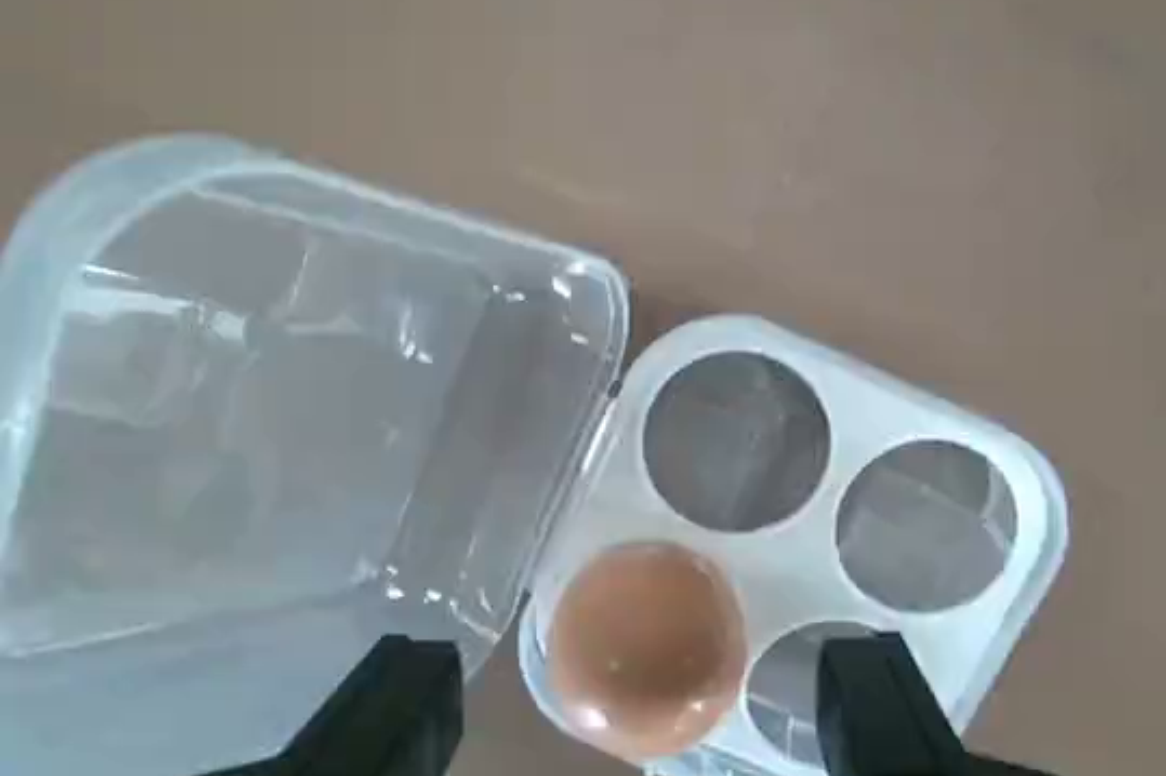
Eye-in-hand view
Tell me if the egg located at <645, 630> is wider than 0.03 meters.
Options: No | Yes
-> Yes
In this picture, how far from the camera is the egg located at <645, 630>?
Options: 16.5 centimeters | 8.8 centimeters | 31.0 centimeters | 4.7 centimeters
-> 16.5 centimeters
